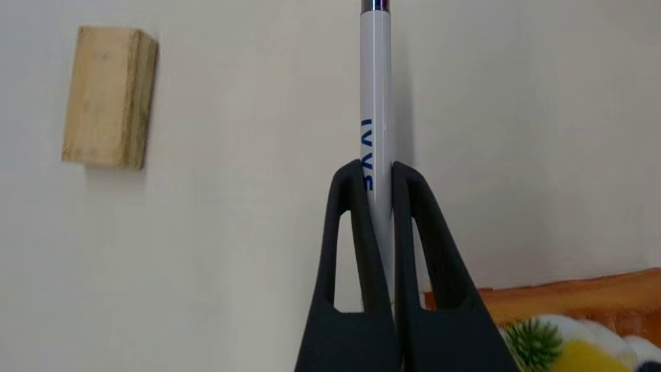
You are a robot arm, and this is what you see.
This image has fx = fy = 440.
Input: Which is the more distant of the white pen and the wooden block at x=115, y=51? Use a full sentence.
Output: Between the white pen and the wooden block at x=115, y=51, the more distant from the lens is the wooden block.
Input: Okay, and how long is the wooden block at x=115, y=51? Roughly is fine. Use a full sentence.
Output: In real life, the wooden block at x=115, y=51 is about 58 millimetres long.
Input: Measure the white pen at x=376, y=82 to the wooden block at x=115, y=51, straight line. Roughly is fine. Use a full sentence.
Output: The actual distance between the white pen at x=376, y=82 and the wooden block at x=115, y=51 is close to 125 millimetres.
